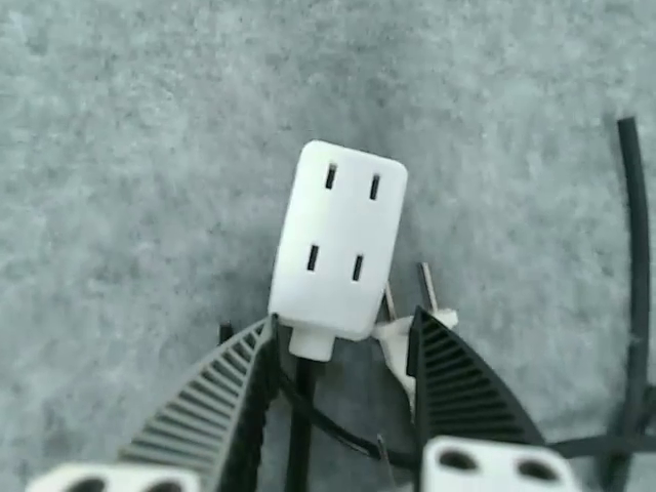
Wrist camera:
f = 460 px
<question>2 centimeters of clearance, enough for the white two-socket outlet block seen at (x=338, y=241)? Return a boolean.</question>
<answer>False</answer>
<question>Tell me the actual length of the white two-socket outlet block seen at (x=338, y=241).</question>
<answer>5.9 centimeters</answer>
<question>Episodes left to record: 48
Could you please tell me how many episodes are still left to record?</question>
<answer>48 episodes</answer>
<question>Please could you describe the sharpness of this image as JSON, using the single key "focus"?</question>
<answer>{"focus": "slightly soft"}</answer>
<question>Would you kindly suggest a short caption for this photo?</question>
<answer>Power strip and plug on grey surface</answer>
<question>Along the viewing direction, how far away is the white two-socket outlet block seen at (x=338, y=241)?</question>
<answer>12.3 centimeters</answer>
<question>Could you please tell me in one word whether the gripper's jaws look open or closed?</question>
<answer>Open</answer>
